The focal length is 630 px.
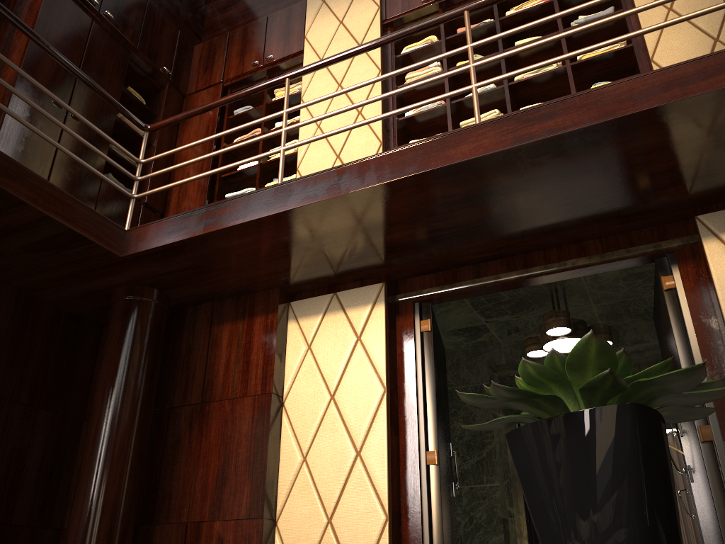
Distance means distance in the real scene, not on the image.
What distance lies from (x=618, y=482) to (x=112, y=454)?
10.0ft

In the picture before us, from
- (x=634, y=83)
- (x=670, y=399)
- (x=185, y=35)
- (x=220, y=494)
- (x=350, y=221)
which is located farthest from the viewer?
(x=185, y=35)

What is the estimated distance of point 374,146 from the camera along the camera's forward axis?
3.78 m

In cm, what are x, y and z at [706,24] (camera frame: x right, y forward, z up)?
(171, 312, 123)

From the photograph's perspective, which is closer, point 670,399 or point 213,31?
point 670,399

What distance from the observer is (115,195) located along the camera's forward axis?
4.13m

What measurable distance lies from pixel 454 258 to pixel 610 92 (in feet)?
3.84

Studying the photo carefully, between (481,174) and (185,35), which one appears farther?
(185,35)

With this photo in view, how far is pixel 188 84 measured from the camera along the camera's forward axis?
5.03 meters

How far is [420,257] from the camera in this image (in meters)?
3.22

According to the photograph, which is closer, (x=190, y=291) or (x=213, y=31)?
(x=190, y=291)

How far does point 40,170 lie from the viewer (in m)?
3.62

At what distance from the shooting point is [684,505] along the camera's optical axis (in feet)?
13.0

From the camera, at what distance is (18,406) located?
3418mm

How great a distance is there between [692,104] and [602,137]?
1.02 feet

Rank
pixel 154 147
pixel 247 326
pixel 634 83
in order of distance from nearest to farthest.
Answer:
1. pixel 634 83
2. pixel 247 326
3. pixel 154 147

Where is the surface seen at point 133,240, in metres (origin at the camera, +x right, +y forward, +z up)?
(-1.18, 3.24, 0.16)

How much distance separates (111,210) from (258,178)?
0.97 meters

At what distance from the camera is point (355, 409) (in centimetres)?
310

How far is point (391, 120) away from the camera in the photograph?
396 cm

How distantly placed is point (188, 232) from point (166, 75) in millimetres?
2271

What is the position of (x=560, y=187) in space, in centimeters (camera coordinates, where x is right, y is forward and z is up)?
(84, 267, 36)

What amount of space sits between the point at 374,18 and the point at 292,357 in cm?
240
